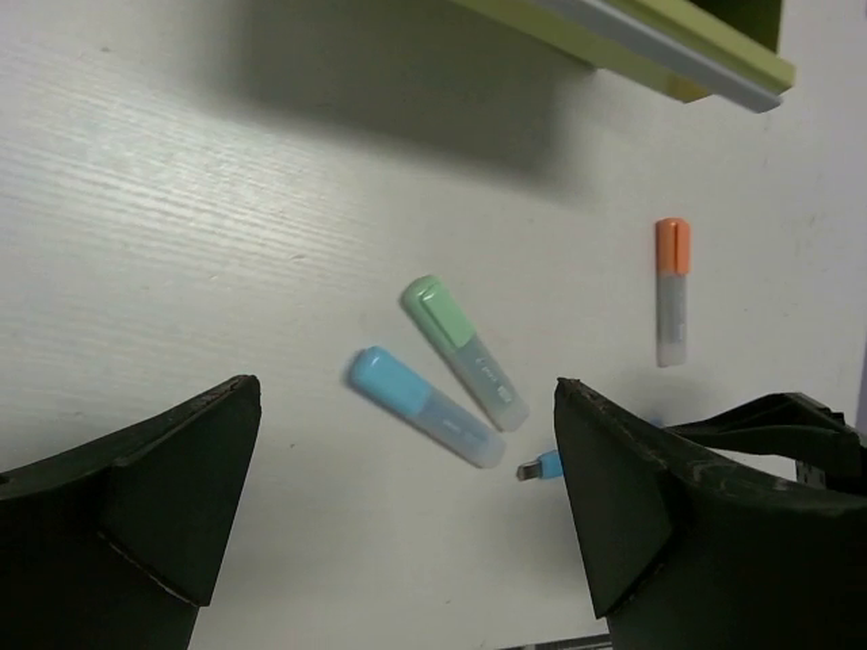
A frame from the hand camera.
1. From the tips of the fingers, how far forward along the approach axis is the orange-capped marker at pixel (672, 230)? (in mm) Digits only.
244
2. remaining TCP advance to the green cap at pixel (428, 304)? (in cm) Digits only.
12.3
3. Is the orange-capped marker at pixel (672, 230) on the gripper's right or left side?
right
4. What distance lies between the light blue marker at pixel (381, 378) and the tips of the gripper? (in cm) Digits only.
14.1
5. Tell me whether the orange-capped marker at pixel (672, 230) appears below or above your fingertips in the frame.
above
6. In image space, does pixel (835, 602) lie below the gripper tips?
yes
